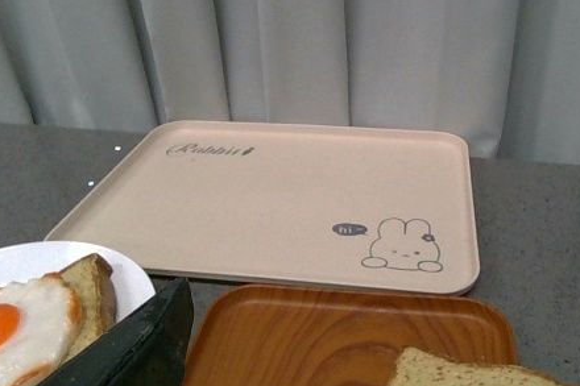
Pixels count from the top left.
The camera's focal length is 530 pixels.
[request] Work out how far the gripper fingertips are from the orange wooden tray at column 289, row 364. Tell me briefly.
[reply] Close to 284 millimeters.
